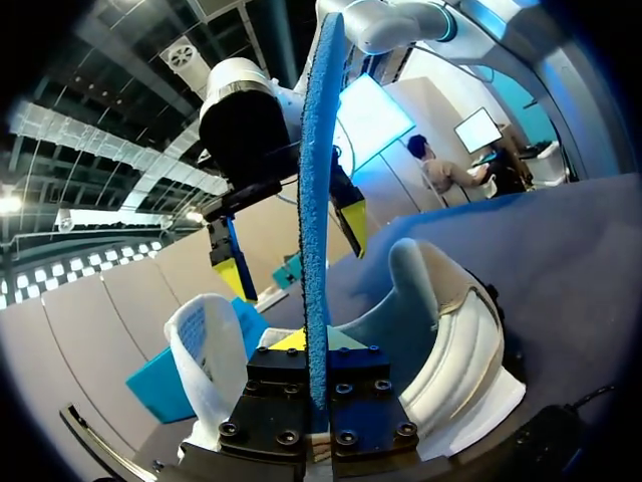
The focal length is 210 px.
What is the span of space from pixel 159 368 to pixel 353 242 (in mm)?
405

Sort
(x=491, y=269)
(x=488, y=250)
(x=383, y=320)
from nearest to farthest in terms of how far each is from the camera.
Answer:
(x=383, y=320)
(x=491, y=269)
(x=488, y=250)

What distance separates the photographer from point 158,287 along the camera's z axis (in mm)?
1815

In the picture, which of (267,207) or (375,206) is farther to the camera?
(267,207)

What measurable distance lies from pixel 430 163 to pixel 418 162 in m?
0.135

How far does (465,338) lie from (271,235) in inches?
96.15

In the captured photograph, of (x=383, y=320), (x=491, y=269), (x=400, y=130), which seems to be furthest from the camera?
(x=400, y=130)

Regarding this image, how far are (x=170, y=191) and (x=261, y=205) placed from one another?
5786 mm

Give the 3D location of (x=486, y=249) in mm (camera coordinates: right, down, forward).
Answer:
(233, 5, 230)

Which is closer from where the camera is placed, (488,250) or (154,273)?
(488,250)

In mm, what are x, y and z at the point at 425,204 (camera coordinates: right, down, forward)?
(1078, -423, 1930)

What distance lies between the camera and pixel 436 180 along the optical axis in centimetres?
154.1

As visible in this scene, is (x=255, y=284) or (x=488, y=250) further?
(x=255, y=284)

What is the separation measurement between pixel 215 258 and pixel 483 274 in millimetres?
281

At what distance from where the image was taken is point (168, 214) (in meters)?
6.454

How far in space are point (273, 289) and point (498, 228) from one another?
70.05 inches

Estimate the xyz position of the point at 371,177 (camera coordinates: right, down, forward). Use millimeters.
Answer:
(525, -691, 2010)

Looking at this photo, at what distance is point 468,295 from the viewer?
6.7 centimetres

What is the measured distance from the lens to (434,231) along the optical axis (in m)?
0.448

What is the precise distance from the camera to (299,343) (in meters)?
0.094

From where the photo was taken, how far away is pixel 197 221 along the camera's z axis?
22.217 feet

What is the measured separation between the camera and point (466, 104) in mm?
1745

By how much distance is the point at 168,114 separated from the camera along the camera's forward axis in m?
3.786
